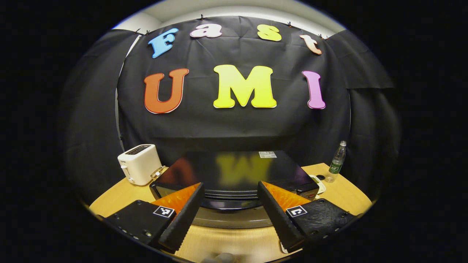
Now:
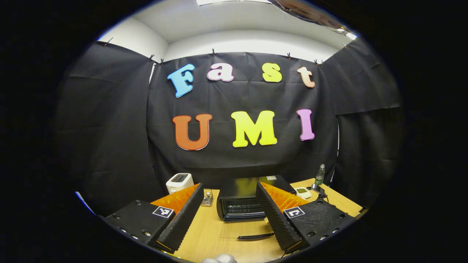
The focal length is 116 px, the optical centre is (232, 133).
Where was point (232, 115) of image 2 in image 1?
[215, 69]
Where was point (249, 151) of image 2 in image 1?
[237, 115]
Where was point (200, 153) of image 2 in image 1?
[172, 117]
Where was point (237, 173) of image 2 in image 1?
[220, 145]
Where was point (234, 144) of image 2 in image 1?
[215, 104]
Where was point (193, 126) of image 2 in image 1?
[165, 83]
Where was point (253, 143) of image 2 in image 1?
[243, 104]
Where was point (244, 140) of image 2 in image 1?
[229, 99]
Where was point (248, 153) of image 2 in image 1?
[235, 119]
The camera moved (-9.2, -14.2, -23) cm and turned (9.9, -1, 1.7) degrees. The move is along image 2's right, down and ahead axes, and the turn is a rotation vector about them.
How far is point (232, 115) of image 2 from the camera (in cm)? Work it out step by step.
In image 1: (215, 69)
Lens distortion: too large to triangulate
Estimated depth ~ 81.3 cm
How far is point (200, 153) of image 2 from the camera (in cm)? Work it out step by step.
In image 1: (172, 117)
Lens distortion: too large to triangulate
Estimated depth ~ 79.2 cm
